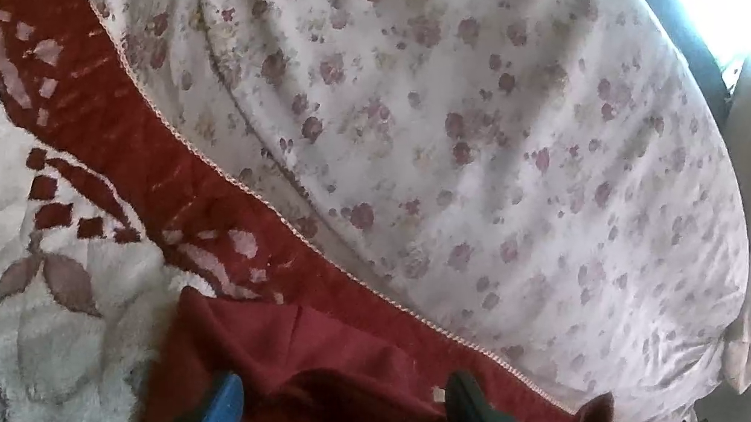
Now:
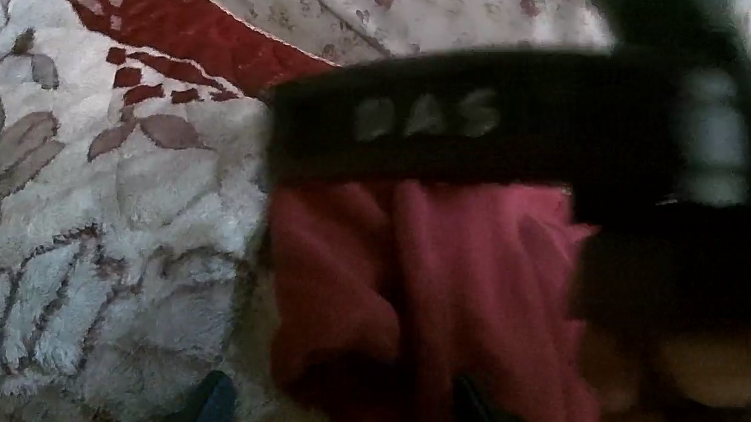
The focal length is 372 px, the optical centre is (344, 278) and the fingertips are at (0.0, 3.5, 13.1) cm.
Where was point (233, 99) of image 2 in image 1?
[133, 242]
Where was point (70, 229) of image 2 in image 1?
out of view
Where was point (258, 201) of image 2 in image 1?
[129, 406]
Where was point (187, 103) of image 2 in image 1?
[91, 240]
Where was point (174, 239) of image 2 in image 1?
out of view
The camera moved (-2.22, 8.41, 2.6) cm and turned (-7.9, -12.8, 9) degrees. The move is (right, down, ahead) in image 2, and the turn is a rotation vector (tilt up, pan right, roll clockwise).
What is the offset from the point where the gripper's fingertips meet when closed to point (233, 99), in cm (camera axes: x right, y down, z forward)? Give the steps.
Match in image 1: (133, 242)
Lens distortion: too large to triangulate
Estimated depth ≈ 23.1 cm
Right of the camera ≈ -7.8 cm
Down from the camera ≈ -12.6 cm
Offset = (right, down, depth) - fingertips = (-7.8, -12.6, 23.1) - (0.0, 3.5, 13.1) = (-7.8, -16.1, 10.0) cm
Between the fingers? no
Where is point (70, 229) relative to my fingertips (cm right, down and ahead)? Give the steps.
Match in image 1: out of view, so can't triangulate
Estimated depth ≈ 13.1 cm
Right of the camera ≈ -12.1 cm
Down from the camera ≈ -2.2 cm
Offset = (right, down, depth) - fingertips = (-12.1, -2.2, 13.1) - (0.0, 3.5, 13.1) = (-12.1, -5.7, 0.0) cm
Between the fingers? no
